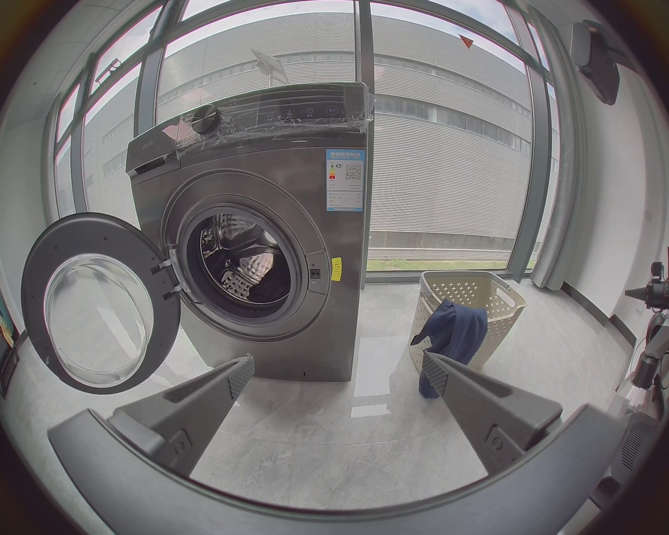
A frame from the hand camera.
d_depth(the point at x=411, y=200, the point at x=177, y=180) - 78.9 cm
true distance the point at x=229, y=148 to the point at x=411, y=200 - 108.8 cm
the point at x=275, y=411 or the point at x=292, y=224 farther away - the point at x=275, y=411
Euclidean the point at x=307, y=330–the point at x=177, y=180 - 47.7 cm
